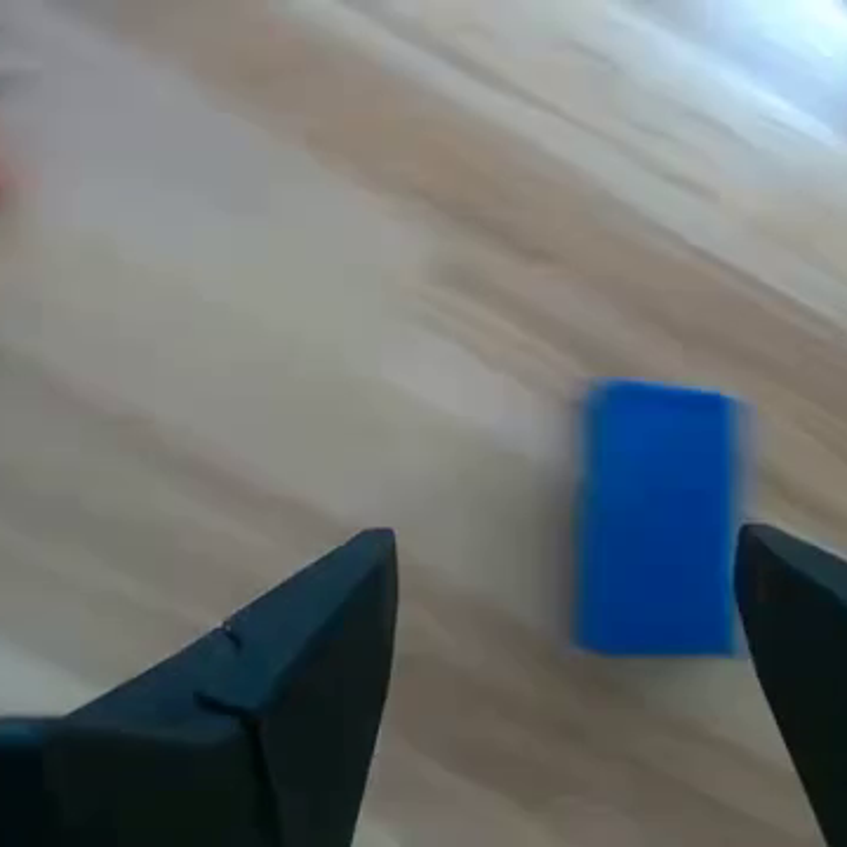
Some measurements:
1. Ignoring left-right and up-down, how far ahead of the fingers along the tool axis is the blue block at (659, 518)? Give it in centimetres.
Roughly 6.2 cm
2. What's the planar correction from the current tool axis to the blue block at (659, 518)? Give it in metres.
Right 0.024 m; down 0.027 m
